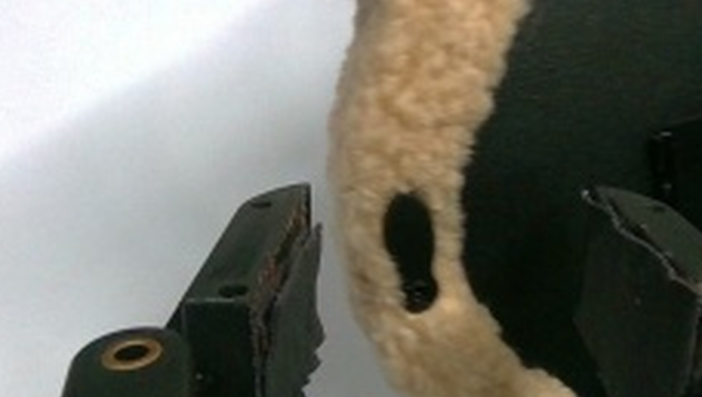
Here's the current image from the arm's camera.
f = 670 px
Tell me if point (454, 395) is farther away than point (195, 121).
no
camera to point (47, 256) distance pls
0.237 m
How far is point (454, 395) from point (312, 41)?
0.256 m
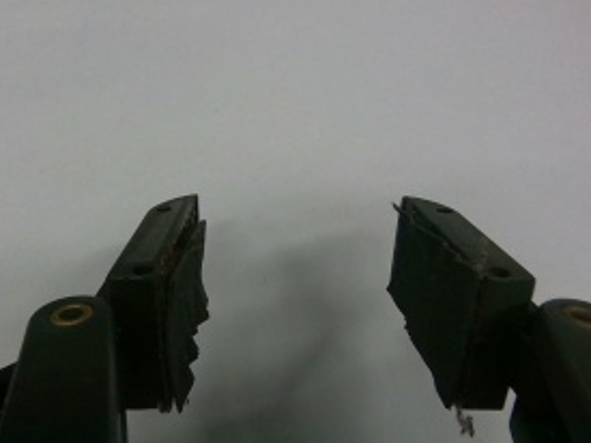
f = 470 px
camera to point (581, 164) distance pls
0.172 m
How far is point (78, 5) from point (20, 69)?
0.042 m
